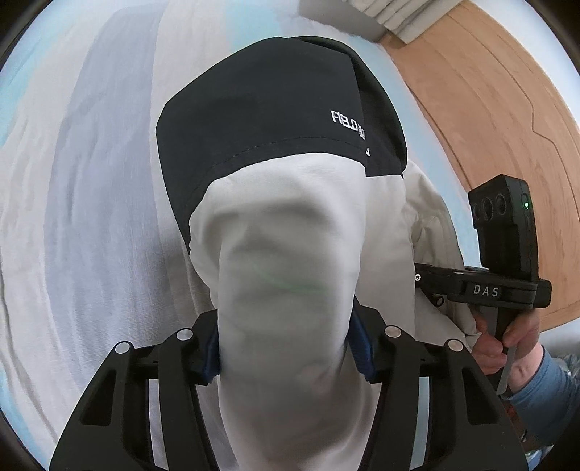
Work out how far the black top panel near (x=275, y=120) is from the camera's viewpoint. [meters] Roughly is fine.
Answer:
0.08 meters.
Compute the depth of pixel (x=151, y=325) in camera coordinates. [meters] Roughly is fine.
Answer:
0.17 meters.
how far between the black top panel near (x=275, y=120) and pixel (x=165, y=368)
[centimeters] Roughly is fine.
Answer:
10 centimeters.
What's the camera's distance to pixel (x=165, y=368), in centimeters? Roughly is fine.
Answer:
5 centimeters.
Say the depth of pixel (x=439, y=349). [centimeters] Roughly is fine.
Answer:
6 centimeters.
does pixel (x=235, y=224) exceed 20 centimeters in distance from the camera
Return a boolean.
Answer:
False
